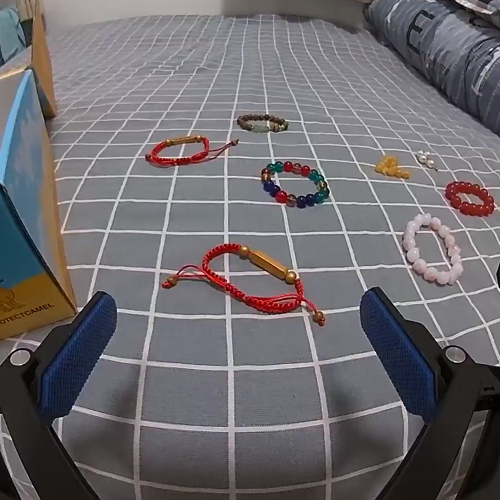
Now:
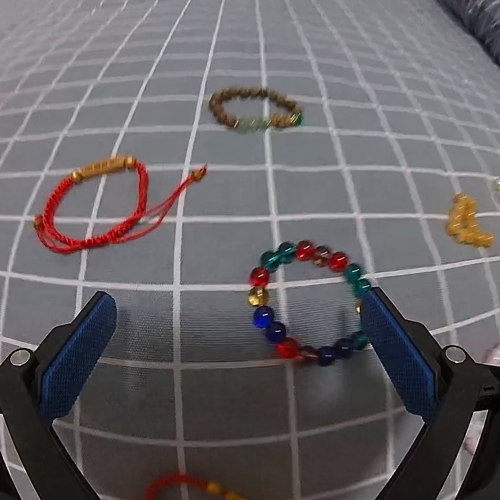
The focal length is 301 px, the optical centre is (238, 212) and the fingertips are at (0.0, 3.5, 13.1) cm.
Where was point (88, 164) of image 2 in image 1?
[175, 138]
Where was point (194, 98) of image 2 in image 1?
[228, 119]
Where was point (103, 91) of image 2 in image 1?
[173, 115]
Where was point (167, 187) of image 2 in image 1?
[219, 146]
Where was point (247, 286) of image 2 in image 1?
[260, 176]
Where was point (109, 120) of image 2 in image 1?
[181, 125]
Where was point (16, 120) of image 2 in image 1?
[115, 123]
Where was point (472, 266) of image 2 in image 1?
[394, 184]
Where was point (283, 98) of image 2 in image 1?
[277, 119]
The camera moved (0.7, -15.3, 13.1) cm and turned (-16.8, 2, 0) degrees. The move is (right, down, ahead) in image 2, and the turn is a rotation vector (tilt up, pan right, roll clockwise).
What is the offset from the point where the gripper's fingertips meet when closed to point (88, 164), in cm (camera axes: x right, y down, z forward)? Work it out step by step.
Same point in image 1: (175, 138)
Lens distortion: noticeable, but triangulation still works here
Corrected for the turn = (175, 138) rotated by (16.8, -2, 0) degrees = (155, 33)
Shift in y = 33 − 164 = -131 px
Pixels from centre = 33 − 212 = -179 px
Depth = (focal length × move down − pixels from centre × move ahead) / shift = (301 × (-15.3) − (-179) × 13.1) / (-131) = (-4605.3 − (-2344.9)) / (-131) = -2260.4 / (-131) = 17.3 cm
Right of the camera ≈ -9.5 cm
Down from the camera ≈ -3.0 cm
From the fingertips = (right, down, depth) − fingertips = (-9.5, -3.0, 17.3) − (0.0, 3.5, 13.1) = (-9.5, -6.5, 4.2) cm
Would closing now pinch that exact spot? no
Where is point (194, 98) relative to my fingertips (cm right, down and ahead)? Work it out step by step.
Same point in image 1: (228, 119)
Lens distortion: small
Corrected for the turn = (228, 119) rotated by (16.8, -2, 0) degrees = (215, 9)
Shift in y = 9 − 98 = -89 px
Pixels from centre = 9 − 212 = -203 px
Depth = (focal length × move down − pixels from centre × move ahead) / shift = (301 × (-15.3) − (-203) × 13.1) / (-89) = (-4605.3 − (-2659.3)) / (-89) = -1946 / (-89) = 21.9 cm
Right of the camera ≈ -3.4 cm
Down from the camera ≈ -8.8 cm
From the fingertips = (right, down, depth) − fingertips = (-3.4, -8.8, 21.9) − (0.0, 3.5, 13.1) = (-3.4, -12.3, 8.8) cm
Would closing now pinch that exact spot? no
